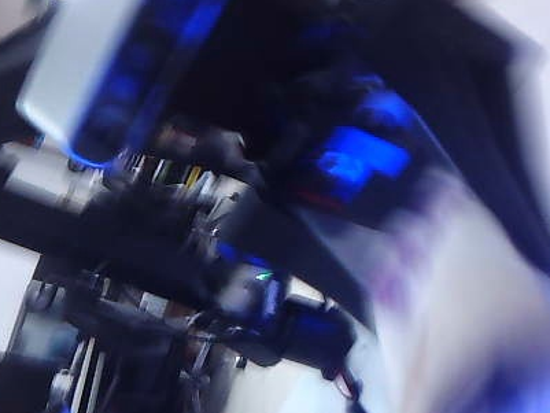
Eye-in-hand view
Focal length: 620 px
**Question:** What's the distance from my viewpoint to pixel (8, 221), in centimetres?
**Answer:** roughly 47.6 centimetres

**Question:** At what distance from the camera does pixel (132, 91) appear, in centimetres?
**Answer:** roughly 16.1 centimetres

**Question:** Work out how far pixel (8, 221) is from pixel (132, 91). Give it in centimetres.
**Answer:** roughly 35.7 centimetres

